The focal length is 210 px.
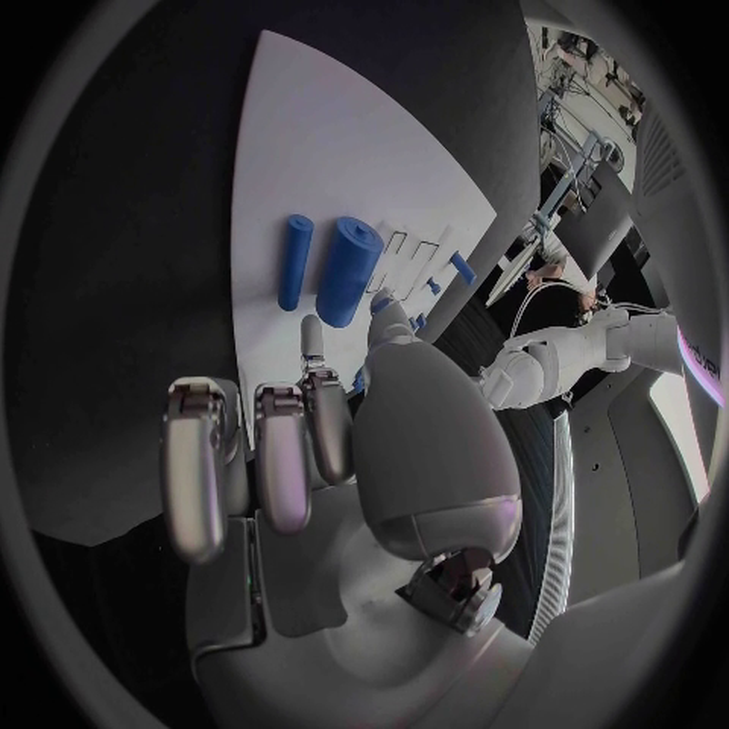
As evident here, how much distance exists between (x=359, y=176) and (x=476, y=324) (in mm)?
2171

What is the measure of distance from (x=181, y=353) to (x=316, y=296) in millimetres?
103

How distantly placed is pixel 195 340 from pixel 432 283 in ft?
0.901

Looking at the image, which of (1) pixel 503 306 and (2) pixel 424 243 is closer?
(2) pixel 424 243

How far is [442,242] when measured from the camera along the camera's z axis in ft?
0.709

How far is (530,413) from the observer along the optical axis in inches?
61.58

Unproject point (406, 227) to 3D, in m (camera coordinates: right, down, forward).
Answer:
(0.042, -0.098, 0.164)

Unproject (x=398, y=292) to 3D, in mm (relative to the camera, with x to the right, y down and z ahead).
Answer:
(42, -60, 207)

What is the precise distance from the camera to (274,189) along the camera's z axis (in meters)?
0.080

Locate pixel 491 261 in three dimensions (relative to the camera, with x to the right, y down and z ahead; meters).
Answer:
(0.388, -0.239, 0.497)

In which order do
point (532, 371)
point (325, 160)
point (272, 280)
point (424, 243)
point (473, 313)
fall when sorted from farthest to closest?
point (473, 313) → point (532, 371) → point (424, 243) → point (272, 280) → point (325, 160)

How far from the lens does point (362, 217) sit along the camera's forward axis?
0.128m

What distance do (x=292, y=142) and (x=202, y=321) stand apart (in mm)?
98

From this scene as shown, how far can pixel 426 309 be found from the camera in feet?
1.220

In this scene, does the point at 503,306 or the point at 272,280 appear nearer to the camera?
the point at 272,280

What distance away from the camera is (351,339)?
0.857ft

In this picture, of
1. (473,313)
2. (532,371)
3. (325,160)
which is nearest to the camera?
(325,160)

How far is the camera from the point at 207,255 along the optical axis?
8.4 cm

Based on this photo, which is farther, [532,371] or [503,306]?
[503,306]

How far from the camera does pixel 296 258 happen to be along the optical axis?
4.00 inches

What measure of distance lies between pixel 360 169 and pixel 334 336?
0.470 ft

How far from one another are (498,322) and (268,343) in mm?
2631

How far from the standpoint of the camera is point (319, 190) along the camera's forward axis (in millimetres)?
96
